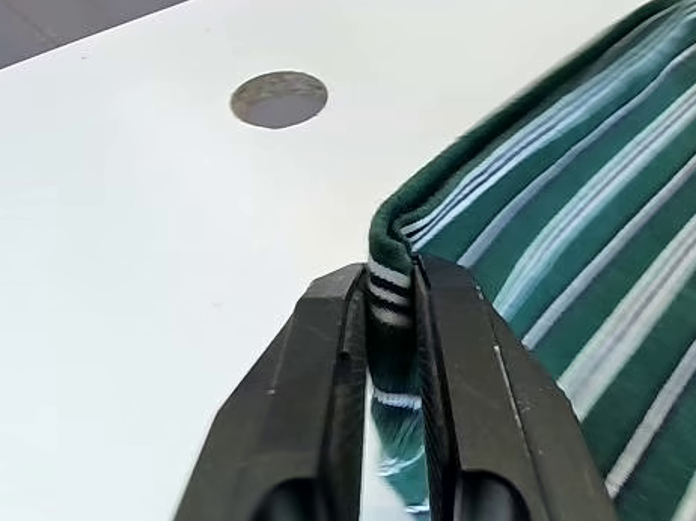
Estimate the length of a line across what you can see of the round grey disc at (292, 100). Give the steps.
True span ~ 6.2 cm
Edges: (231, 100), (327, 100)
Span in pixels = 327 - 231 = 96 px
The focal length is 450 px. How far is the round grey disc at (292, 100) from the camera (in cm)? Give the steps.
Depth = focal length * true span / span in pixels = 450 * 6.2 / 96 = 29.1 cm
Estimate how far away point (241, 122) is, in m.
0.280
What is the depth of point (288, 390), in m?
0.060
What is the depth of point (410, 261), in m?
0.093
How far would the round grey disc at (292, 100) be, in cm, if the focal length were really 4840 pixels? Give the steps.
Depth = focal length * true span / span in pixels = 4840 * 6.2 / 96 = 312.6 cm
